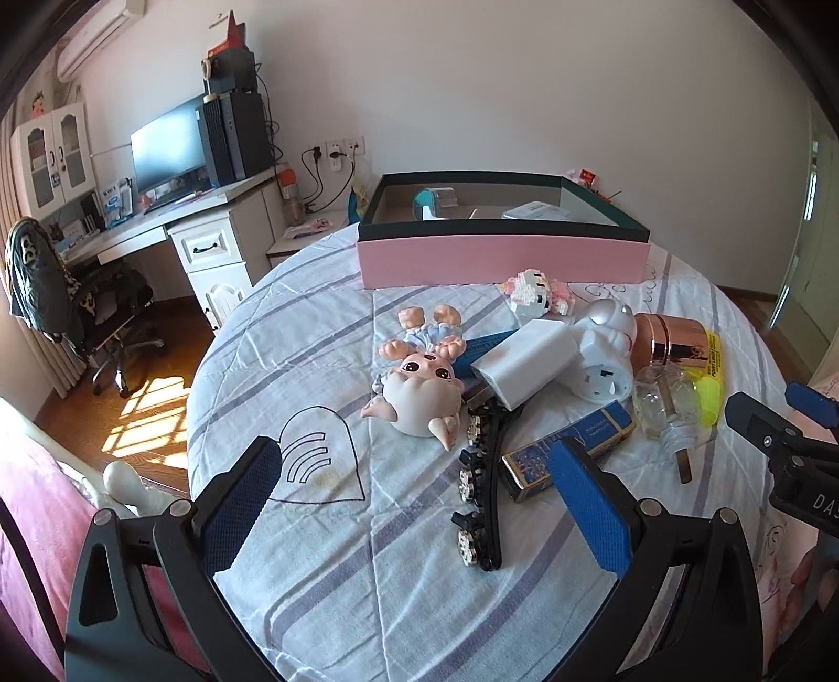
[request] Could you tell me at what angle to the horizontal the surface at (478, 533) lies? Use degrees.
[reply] Around 19 deg.
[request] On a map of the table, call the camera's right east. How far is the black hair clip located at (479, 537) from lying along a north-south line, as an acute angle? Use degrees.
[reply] Around 17 deg.
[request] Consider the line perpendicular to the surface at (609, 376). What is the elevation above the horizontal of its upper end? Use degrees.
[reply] Around 7 deg.
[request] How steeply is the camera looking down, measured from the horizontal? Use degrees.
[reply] Around 39 deg.
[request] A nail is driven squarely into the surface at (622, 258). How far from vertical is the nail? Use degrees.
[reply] Around 89 deg.
